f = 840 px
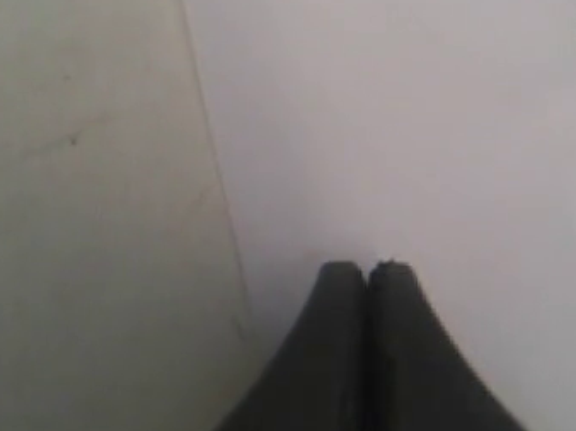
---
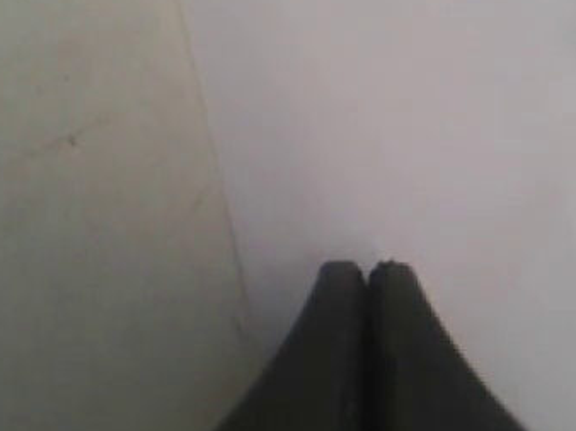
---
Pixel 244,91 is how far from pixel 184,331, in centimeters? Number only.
3.7
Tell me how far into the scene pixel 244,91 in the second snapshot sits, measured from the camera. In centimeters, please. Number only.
13.1
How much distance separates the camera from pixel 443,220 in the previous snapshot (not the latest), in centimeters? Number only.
14.9
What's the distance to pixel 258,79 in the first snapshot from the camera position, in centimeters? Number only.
13.3
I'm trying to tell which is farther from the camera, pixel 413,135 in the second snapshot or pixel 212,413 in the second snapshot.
pixel 413,135 in the second snapshot
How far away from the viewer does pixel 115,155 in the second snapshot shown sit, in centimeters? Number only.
11.9
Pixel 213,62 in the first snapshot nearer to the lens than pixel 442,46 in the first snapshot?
yes
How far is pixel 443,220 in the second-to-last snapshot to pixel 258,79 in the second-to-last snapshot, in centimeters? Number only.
4.3
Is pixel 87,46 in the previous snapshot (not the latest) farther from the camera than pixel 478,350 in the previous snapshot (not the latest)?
no
